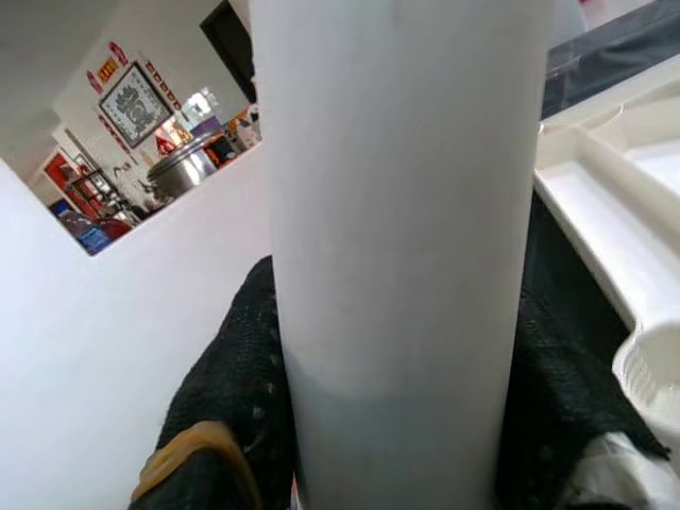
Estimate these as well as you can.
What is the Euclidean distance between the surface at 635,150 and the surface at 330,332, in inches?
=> Around 14.3 inches.
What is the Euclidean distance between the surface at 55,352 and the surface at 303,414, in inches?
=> Around 36.9 inches.
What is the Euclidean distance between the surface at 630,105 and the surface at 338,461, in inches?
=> Around 16.1 inches.
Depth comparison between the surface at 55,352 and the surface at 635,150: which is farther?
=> It would be the surface at 55,352.
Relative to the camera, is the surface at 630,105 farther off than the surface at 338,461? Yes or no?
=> yes
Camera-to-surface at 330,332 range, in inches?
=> It's about 2.1 inches away.
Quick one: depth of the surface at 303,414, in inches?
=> 2.4 inches, roughly.
